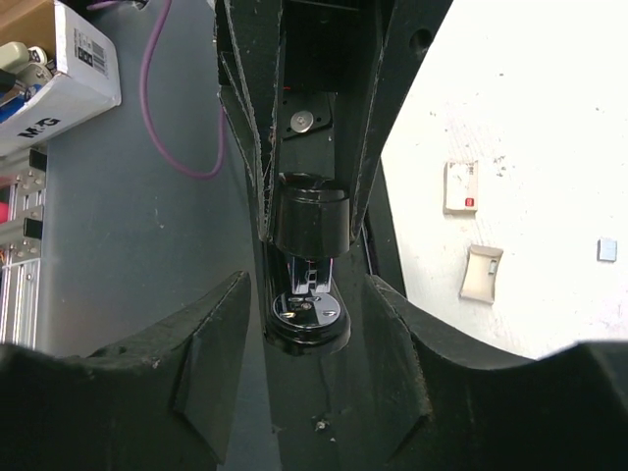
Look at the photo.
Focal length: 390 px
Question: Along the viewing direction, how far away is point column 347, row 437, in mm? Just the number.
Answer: 383

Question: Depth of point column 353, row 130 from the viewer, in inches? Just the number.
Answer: 6.0

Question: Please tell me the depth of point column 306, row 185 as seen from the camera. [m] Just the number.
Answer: 0.146

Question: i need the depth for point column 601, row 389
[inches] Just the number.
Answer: 1.3

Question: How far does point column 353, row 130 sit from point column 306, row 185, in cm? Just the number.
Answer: 3.0

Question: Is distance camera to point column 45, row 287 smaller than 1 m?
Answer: Yes.

